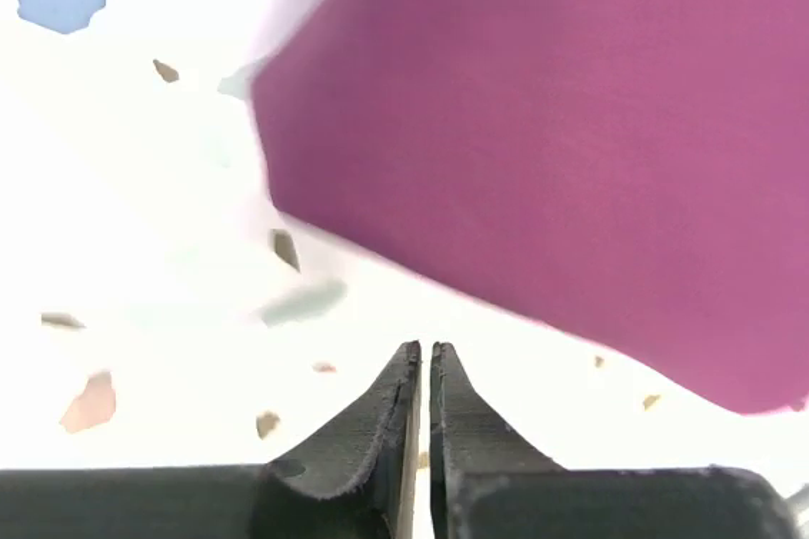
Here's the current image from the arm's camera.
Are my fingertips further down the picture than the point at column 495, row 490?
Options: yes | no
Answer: no
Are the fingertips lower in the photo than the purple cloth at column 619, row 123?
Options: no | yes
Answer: yes
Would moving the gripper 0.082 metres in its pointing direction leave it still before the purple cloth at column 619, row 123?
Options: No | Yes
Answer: No
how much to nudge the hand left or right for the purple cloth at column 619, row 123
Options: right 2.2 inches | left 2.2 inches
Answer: right 2.2 inches
